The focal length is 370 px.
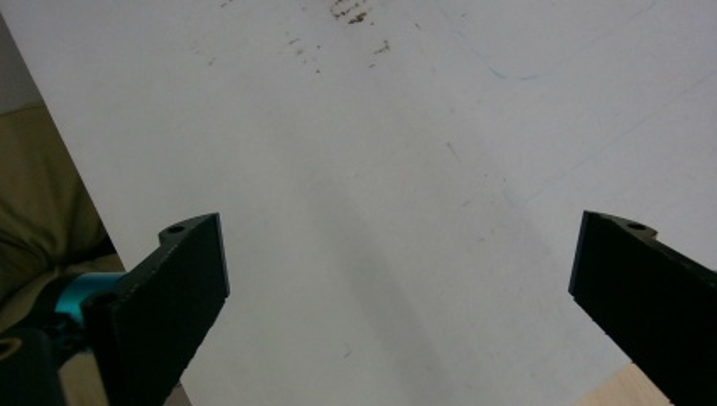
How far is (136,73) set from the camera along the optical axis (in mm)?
280

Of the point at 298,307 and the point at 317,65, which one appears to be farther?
the point at 317,65

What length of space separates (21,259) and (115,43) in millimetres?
269

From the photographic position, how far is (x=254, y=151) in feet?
0.872

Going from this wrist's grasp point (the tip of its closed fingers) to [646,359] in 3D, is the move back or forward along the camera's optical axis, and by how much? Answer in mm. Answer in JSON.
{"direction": "back", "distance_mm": 38}

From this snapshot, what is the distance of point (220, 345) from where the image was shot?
236 millimetres

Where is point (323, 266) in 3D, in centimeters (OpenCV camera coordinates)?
(-2.3, 4.3, 24.8)

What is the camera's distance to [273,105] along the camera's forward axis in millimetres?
274

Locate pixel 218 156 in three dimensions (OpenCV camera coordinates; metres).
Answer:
(-0.100, -0.033, 0.265)

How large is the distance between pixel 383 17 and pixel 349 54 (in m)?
0.043

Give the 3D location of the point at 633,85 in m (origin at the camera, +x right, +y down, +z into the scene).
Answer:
(0.211, -0.090, 0.280)

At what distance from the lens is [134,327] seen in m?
0.063

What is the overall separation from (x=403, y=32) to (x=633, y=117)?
0.185 metres

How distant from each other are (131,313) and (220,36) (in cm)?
27.9

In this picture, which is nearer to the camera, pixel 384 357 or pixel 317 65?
pixel 384 357

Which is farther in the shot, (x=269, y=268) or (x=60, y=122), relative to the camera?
(x=60, y=122)

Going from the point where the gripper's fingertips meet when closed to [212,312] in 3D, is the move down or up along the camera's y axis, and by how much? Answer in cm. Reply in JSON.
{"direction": "down", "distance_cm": 2.1}

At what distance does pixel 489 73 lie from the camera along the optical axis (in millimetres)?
281

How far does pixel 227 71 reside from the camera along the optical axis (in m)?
0.280

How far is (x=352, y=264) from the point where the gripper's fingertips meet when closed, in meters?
0.141

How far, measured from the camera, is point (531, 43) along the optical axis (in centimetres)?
28.7

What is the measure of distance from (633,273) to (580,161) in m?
0.219

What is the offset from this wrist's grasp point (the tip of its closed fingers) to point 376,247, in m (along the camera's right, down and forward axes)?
(0.004, 0.024, 0.138)

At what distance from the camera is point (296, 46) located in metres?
0.285

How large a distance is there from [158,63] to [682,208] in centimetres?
40.0
